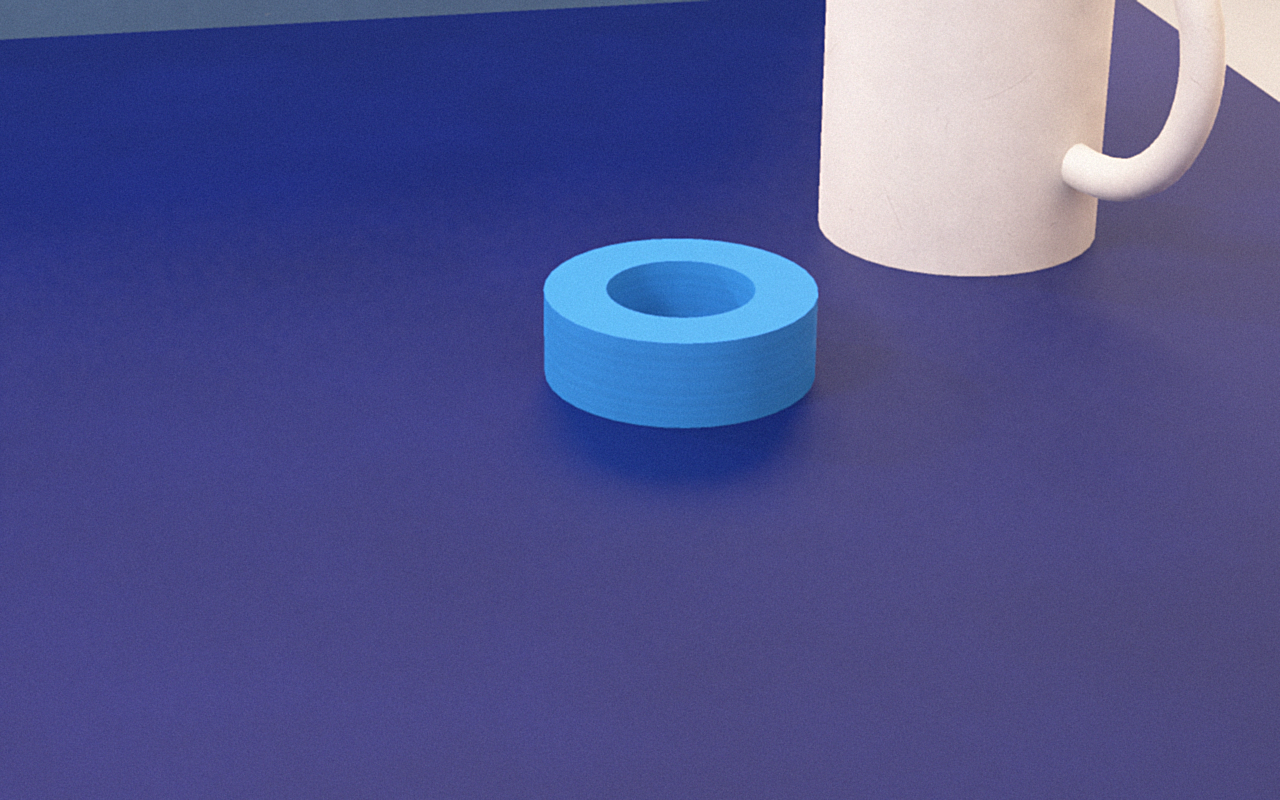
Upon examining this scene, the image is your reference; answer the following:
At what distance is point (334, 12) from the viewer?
969mm

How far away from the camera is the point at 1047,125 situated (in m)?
0.590

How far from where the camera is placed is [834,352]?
1.839 feet

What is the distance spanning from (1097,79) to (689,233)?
0.105 metres

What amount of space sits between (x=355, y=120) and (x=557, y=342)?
7.50 inches

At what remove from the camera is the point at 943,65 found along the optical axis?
22.87 inches

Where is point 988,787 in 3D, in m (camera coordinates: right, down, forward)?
(0.055, 0.062, 0.405)

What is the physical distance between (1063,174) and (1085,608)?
168 mm

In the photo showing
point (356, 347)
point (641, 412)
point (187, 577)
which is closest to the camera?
point (187, 577)

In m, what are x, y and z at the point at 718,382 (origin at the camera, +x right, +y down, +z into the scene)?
(0.016, -0.004, 0.522)

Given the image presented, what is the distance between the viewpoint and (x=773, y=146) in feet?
2.247

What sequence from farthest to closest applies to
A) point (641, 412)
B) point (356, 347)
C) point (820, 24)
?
point (820, 24) → point (356, 347) → point (641, 412)

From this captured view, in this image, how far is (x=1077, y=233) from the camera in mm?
610

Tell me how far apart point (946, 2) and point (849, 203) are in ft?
0.192

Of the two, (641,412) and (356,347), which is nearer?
(641,412)

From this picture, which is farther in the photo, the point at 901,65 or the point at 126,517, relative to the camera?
the point at 901,65

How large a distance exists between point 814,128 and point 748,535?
24.0 cm

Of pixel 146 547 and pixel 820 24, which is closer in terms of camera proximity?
pixel 146 547

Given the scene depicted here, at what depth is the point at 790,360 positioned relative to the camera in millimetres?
530

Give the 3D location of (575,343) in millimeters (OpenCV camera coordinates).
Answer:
(-13, -12, 528)

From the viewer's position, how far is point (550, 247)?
24.28 inches

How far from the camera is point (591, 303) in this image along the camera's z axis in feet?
1.758

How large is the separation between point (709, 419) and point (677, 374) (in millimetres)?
12
